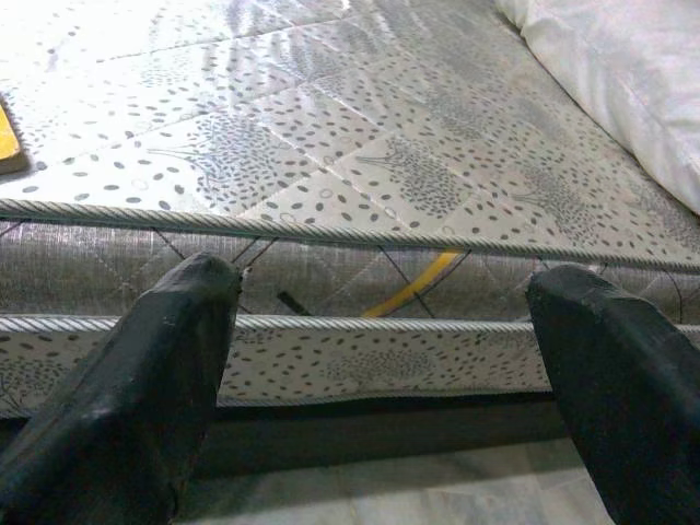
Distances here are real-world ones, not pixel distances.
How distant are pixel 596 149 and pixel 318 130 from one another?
38.3 centimetres

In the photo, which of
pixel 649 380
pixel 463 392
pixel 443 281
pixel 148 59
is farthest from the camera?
pixel 463 392

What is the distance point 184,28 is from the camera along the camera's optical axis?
1.491 feet

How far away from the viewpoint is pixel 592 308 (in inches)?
2.97

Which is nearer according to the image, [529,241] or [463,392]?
[529,241]

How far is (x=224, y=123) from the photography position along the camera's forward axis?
1.195ft

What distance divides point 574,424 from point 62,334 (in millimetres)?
309

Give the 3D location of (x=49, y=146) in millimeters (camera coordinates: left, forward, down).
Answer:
(203, 291, -74)

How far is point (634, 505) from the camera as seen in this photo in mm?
67

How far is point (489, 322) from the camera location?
0.39 m

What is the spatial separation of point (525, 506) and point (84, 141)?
0.76m

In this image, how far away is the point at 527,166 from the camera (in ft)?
1.53

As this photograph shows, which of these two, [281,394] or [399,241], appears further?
[281,394]

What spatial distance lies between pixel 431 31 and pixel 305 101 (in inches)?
14.25

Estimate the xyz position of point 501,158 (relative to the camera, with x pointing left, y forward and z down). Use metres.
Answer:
(-0.155, 0.461, -0.104)

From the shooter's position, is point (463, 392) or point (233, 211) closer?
point (233, 211)

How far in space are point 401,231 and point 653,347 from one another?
276mm

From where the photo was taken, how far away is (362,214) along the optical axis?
33.6 centimetres

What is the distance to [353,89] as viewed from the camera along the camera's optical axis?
1.546ft

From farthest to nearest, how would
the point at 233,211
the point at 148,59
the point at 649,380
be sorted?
1. the point at 148,59
2. the point at 233,211
3. the point at 649,380

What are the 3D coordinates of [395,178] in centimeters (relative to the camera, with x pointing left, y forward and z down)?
(-3.6, 37.7, -6.7)

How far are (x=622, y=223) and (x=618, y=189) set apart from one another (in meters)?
0.08

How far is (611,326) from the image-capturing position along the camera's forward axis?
0.232 feet
